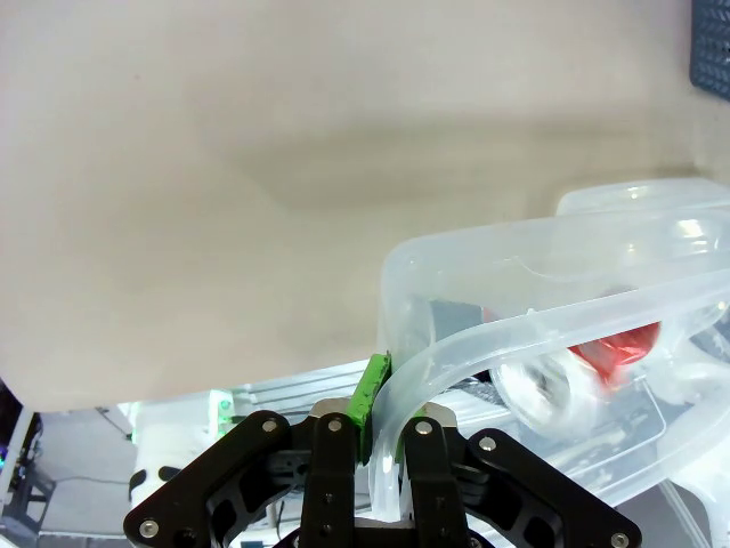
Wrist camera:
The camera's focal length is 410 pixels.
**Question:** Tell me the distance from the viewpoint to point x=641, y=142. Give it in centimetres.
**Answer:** Maybe 37.1 centimetres.

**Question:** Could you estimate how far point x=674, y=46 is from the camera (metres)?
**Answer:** Roughly 0.308 metres.

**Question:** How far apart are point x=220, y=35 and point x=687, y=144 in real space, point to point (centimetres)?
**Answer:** About 52.4 centimetres apart.

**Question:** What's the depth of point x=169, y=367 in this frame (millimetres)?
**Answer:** Somewhere near 412 millimetres.

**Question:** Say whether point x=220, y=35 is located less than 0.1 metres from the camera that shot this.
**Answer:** no

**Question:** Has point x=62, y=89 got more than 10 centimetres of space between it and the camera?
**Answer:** yes

